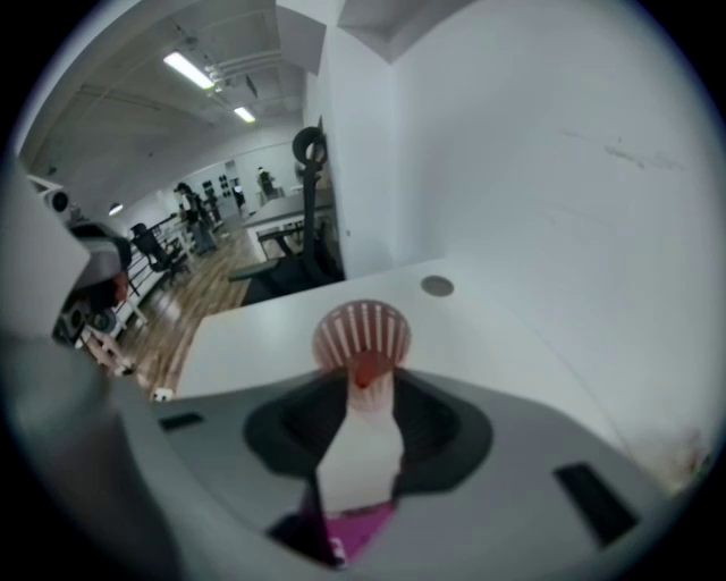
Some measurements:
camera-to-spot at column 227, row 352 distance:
24 cm
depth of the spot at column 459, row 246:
36 cm
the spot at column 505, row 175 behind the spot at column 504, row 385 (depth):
3 cm
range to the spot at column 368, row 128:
42 cm
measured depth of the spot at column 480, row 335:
24 cm
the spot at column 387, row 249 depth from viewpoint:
71 cm
